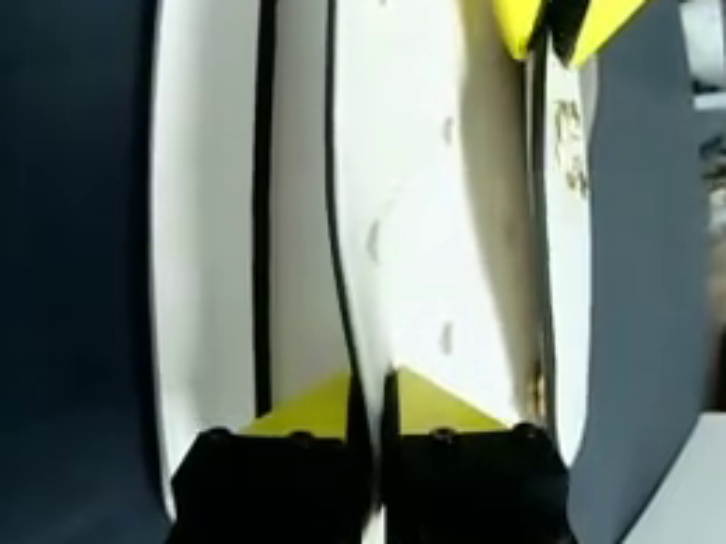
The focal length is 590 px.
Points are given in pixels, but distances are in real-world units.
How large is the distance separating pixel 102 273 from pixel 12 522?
6.3 centimetres

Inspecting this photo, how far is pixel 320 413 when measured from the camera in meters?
0.098

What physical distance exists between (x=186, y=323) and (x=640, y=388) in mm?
376

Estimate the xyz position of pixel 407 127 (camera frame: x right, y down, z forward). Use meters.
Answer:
(0.009, -0.029, 0.119)

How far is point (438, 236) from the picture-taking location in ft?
0.418

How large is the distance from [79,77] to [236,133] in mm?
39

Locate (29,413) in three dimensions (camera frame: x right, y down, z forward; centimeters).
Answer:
(-7.1, 3.4, 11.2)

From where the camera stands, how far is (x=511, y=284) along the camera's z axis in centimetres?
15.1

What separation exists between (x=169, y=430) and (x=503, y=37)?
0.426 feet

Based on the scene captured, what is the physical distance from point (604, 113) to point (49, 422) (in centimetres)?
33.5

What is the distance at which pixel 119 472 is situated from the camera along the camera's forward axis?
0.420ft

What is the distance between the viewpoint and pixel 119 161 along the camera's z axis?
0.409 ft

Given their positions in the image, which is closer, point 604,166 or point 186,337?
point 186,337

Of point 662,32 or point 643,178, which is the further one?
point 662,32

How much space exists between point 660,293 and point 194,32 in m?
0.421

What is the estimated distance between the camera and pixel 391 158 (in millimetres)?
115

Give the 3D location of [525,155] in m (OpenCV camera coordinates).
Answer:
(0.044, -0.030, 0.154)

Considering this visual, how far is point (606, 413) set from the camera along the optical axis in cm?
35.3

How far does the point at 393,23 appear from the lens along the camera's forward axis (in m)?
0.113

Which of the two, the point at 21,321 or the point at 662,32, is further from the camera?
the point at 662,32

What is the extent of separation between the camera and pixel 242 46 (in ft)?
0.437

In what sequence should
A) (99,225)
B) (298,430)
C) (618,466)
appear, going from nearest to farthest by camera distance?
(298,430), (99,225), (618,466)

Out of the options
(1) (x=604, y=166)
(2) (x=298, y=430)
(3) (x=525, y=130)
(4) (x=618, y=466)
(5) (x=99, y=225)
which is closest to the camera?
(2) (x=298, y=430)
